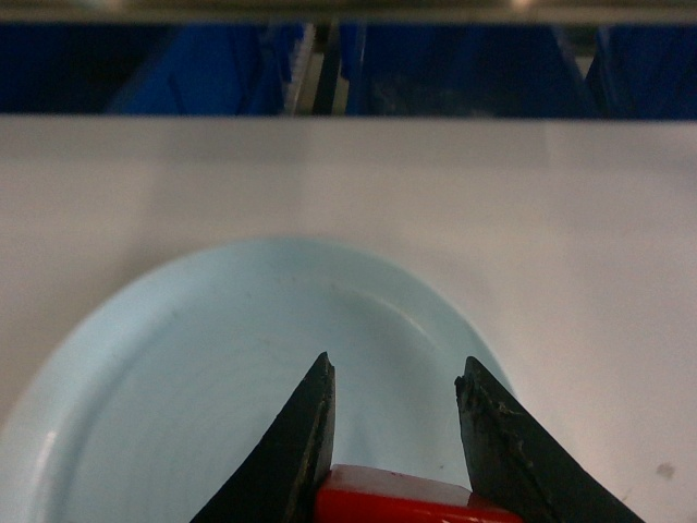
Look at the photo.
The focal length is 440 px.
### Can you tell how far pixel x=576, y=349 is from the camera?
18 cm, roughly.

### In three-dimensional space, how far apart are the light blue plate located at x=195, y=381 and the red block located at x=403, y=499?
Just about 14 cm.

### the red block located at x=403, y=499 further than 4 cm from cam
Yes.

